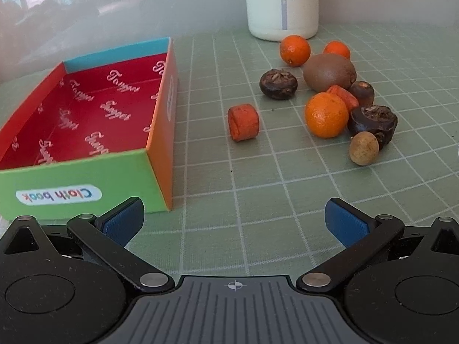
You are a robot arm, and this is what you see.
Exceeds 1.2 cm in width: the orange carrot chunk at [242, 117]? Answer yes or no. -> yes
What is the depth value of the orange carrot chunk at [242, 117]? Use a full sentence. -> The z-distance from the camera to the orange carrot chunk at [242, 117] is 22.9 cm.
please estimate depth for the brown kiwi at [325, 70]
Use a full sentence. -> In camera coordinates, the brown kiwi at [325, 70] has a depth of 27.7 cm.
